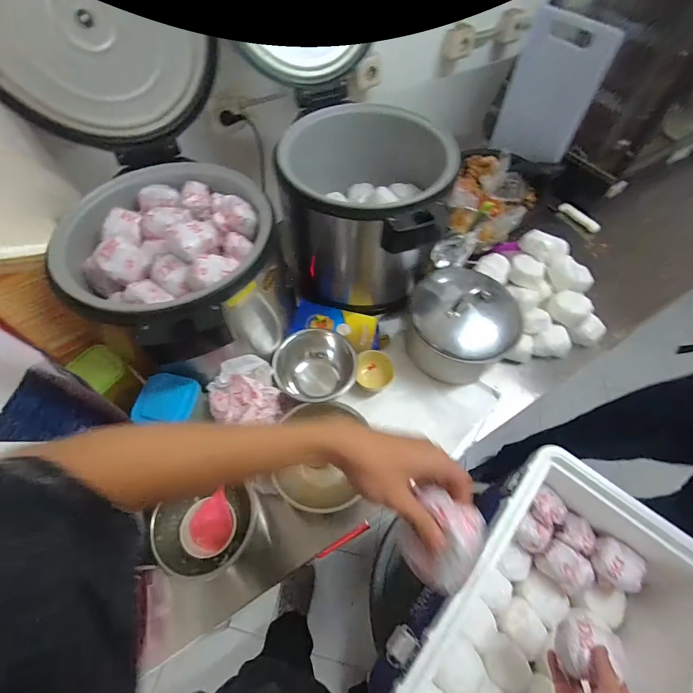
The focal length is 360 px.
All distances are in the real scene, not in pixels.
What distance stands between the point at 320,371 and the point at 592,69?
975mm

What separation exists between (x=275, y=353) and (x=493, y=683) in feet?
2.133

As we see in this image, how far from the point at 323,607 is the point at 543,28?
181.8cm

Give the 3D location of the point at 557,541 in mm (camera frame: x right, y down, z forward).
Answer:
(377, 348, 661)

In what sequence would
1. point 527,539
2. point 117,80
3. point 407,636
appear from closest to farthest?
point 407,636
point 117,80
point 527,539

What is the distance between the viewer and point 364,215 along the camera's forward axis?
0.673 meters

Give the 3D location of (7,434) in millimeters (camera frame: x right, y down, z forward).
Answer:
(-408, 106, 431)

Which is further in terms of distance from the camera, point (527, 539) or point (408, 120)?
point (408, 120)

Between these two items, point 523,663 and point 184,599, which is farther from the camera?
point 184,599

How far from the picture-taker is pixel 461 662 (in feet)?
1.797

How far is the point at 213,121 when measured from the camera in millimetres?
915

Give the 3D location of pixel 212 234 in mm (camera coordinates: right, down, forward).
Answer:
(-228, -192, 609)

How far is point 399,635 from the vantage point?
0.497 metres

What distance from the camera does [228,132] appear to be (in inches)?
37.07

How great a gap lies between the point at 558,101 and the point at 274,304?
945 millimetres

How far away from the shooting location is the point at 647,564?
0.612m

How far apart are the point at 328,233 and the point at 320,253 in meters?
0.054

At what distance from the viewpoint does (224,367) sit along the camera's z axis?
26.01 inches

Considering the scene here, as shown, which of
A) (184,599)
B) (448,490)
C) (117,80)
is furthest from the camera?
(184,599)

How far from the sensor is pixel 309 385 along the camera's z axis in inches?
31.98

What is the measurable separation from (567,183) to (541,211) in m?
0.090

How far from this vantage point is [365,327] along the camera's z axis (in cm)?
82.9

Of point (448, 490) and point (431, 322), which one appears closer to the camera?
point (448, 490)
